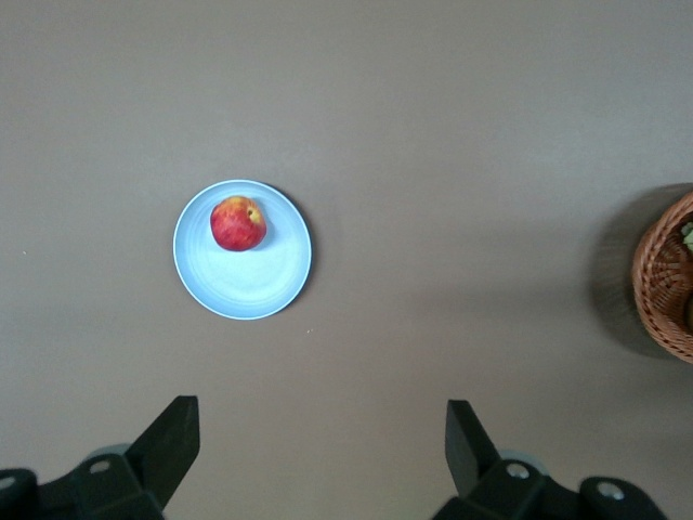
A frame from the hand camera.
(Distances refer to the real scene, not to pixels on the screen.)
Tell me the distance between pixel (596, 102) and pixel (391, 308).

39.5 centimetres

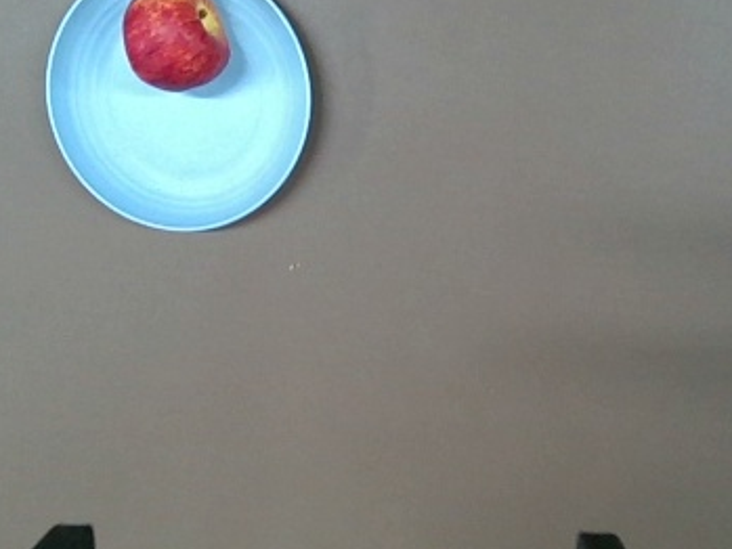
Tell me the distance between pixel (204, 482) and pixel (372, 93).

35.5 centimetres

